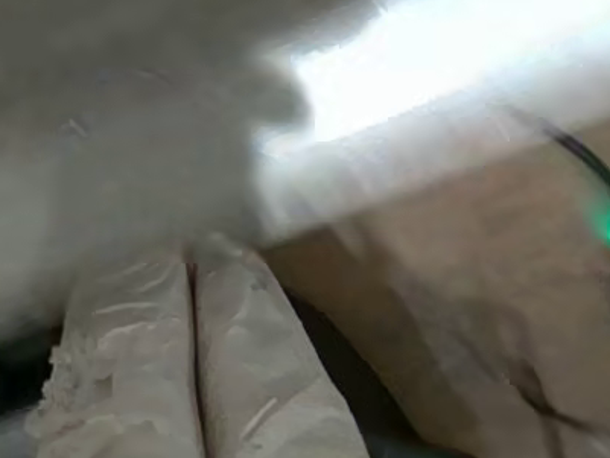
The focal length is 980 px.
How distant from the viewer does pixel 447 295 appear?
843 millimetres

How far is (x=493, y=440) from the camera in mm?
903

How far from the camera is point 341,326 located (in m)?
0.833

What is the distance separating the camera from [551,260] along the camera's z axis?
84.6 centimetres

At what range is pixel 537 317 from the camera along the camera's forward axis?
0.863 meters

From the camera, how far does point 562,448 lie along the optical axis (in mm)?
916

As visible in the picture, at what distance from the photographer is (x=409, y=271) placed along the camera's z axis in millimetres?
830

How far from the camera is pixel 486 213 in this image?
0.821m
